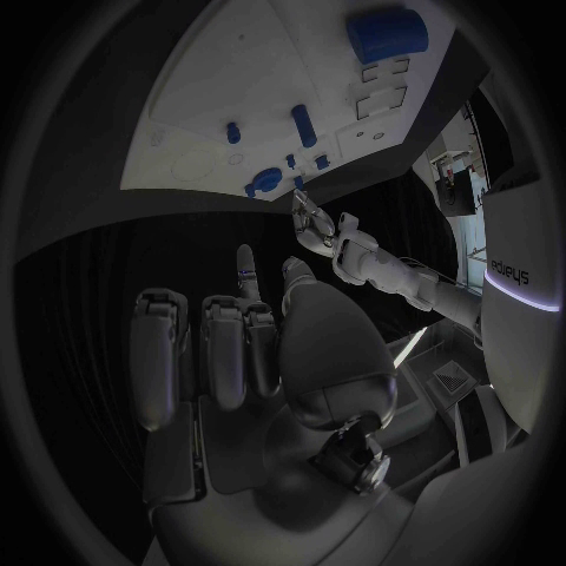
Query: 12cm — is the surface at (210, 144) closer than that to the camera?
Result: no
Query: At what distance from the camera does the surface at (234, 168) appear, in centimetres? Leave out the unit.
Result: 22.4
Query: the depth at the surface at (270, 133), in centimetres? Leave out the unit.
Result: 15.9
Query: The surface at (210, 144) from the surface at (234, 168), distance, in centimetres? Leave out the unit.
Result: 7.3
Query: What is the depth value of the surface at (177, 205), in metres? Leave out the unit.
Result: 0.257
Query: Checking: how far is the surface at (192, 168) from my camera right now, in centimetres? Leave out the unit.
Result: 17.7
